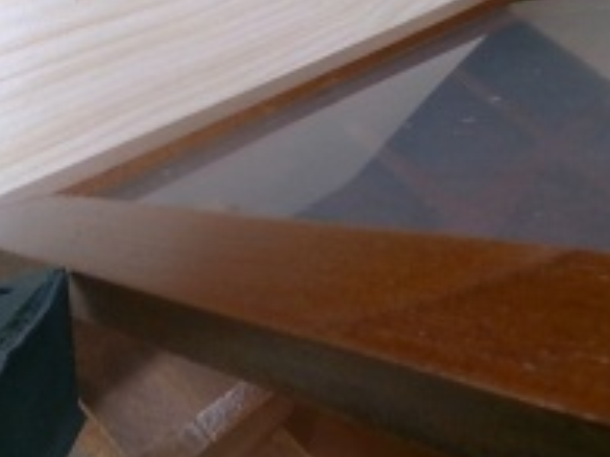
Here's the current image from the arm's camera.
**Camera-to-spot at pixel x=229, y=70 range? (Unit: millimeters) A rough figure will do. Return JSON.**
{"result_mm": 313}

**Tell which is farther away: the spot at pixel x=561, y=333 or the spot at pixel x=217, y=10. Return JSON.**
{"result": "spot at pixel x=217, y=10"}

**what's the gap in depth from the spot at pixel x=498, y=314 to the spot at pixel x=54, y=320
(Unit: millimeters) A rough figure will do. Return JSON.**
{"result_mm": 22}

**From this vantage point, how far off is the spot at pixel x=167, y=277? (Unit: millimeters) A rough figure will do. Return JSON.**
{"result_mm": 97}

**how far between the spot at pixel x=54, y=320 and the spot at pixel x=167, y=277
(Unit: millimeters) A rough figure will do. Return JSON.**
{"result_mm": 17}

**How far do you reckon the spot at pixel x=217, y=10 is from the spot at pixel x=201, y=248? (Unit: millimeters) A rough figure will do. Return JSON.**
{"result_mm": 262}

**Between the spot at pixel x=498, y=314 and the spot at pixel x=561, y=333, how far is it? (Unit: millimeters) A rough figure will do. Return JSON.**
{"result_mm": 7}

